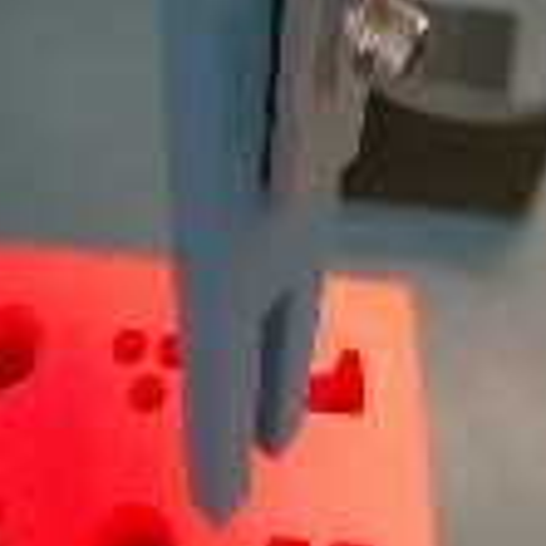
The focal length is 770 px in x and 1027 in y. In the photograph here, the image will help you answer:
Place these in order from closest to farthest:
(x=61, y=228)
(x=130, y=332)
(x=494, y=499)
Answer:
(x=130, y=332), (x=494, y=499), (x=61, y=228)

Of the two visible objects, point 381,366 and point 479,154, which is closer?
point 381,366

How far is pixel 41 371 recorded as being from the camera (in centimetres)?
33.1

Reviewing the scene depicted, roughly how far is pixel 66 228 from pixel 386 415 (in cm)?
20.0

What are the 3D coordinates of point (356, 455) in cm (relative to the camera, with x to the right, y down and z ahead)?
(3.5, 5.8, 33.0)

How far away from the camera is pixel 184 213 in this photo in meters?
0.151

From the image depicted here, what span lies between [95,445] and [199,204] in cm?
19.3

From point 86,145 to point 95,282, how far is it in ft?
0.411

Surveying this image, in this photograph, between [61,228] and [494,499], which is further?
[61,228]

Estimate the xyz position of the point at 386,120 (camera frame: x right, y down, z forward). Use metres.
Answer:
(0.060, -0.062, 0.422)

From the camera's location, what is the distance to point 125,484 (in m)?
0.311

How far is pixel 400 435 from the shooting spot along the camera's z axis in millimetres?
337

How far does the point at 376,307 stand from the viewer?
1.201 ft

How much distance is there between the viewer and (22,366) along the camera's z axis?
0.360m

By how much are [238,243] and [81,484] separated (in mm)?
184

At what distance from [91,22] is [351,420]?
29.1 cm

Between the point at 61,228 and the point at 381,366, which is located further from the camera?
the point at 61,228

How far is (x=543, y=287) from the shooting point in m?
0.447

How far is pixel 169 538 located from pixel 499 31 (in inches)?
12.82

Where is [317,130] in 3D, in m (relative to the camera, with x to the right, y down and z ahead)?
(0.008, -0.019, 0.138)

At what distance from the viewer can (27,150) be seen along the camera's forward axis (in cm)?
45.3

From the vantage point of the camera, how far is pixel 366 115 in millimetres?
421

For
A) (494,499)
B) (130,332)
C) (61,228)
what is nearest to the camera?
(130,332)
